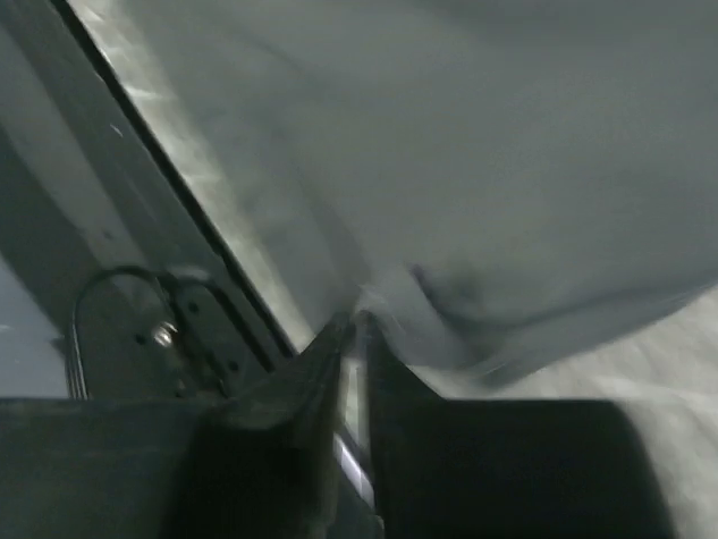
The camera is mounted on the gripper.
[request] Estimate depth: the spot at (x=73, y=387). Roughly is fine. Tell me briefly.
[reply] 282mm or so.
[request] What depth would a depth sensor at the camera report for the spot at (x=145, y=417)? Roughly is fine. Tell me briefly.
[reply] Maybe 34mm.
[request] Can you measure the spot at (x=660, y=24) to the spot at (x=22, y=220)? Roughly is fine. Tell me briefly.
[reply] About 345mm, straight-line.
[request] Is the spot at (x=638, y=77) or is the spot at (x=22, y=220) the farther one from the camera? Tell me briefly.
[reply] The spot at (x=22, y=220) is more distant.
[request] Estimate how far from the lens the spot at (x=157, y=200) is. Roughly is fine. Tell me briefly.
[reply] It's about 245mm away.
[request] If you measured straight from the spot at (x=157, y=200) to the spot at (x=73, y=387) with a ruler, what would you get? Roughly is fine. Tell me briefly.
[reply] Looks like 137mm.
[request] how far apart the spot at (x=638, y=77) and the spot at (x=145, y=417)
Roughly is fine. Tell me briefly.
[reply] Best guess: 245mm.
